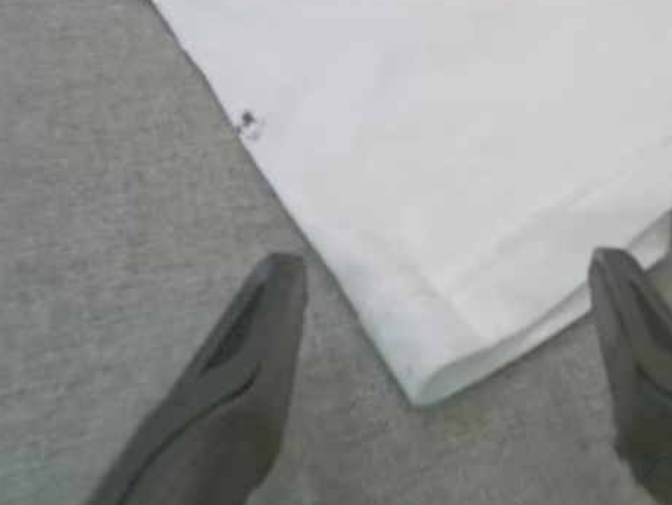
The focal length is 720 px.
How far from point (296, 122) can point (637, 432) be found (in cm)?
8.4

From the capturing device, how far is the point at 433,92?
0.470 feet

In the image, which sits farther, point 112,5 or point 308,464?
point 112,5

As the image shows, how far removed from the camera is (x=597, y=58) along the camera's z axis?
0.148 meters

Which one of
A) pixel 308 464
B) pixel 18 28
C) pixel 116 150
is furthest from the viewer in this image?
pixel 18 28

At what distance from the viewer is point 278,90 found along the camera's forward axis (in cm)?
14.2

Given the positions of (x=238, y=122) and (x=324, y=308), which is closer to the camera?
(x=324, y=308)

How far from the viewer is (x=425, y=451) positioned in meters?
0.103

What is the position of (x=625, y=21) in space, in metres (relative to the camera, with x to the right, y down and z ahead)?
(0.066, -0.053, 0.154)

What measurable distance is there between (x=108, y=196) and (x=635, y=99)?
0.334 ft

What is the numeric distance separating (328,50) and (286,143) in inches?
1.13

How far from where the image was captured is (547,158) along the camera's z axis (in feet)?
0.431

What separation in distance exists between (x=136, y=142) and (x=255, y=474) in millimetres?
75

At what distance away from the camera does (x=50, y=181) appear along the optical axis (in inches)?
5.10

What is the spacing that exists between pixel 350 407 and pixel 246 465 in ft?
0.089

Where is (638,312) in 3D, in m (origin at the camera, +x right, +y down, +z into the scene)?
(0.037, 0.008, 0.085)

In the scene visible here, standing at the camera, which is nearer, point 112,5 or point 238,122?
point 238,122

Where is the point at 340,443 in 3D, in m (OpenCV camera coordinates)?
(0.001, 0.027, 0.103)

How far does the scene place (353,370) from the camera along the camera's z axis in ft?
0.363

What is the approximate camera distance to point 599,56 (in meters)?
0.148

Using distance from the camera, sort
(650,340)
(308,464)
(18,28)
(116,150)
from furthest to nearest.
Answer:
1. (18,28)
2. (116,150)
3. (308,464)
4. (650,340)

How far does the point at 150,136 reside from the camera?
0.138 meters

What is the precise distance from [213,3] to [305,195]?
0.061m
